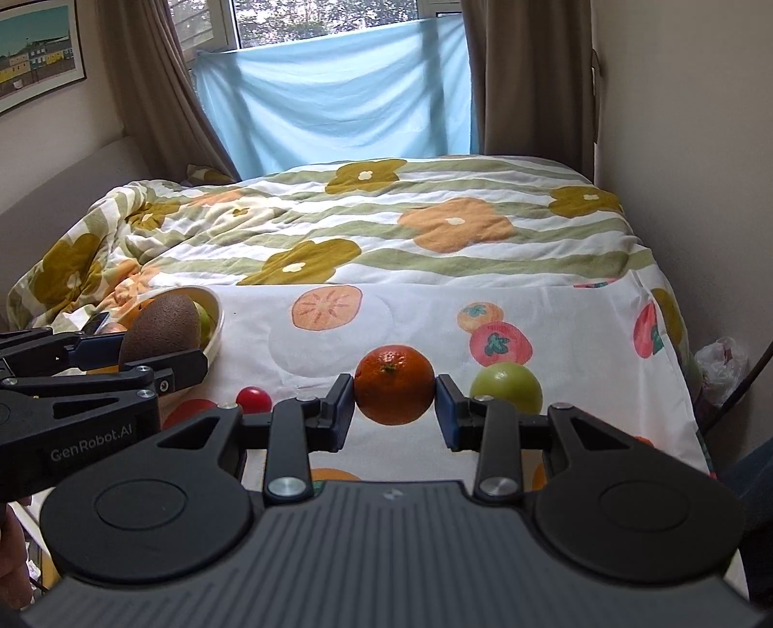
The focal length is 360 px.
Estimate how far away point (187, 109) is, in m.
1.36
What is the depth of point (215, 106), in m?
1.46
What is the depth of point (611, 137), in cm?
104.7
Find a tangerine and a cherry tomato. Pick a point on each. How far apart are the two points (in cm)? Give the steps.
Tangerine: at (393, 378), depth: about 13.0 cm
Cherry tomato: at (253, 400), depth: about 28.0 cm
Offset in the image plane: about 12.9 cm
Depth offset = 28.0 - 13.0 = 15.0 cm
Distance = sqrt(offset in the image plane^2 + depth offset^2) = sqrt(12.9^2 + 15.0^2) = 19.8 cm
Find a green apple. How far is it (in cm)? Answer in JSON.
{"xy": [511, 382], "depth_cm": 23.5}
